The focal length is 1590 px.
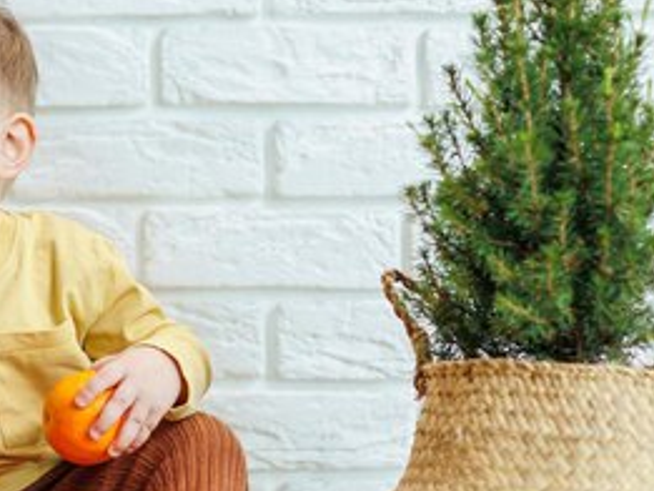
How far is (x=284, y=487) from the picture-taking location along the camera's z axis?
1.90 metres

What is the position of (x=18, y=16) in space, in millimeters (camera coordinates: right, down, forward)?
(-373, -279, 1915)

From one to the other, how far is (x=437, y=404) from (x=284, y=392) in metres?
0.46

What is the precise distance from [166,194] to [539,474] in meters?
0.69

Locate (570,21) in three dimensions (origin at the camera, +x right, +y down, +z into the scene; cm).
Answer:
(22, -20, 147)

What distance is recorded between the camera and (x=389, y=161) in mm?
1932

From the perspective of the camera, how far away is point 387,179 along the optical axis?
6.33 feet

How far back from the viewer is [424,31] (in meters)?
1.94

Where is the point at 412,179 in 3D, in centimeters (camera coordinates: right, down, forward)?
(10, -8, 193)

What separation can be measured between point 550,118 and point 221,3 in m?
0.60

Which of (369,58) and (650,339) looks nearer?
(650,339)

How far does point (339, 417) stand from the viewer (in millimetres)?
1912

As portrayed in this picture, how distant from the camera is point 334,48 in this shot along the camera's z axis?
1.93 metres

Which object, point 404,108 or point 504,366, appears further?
point 404,108

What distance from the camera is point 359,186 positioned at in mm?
1930

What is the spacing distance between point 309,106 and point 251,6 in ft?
0.46

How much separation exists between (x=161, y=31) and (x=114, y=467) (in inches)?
21.4

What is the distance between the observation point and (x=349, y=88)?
76.1 inches

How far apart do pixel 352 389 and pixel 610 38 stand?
617 mm

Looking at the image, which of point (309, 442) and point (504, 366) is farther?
point (309, 442)

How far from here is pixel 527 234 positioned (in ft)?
4.75
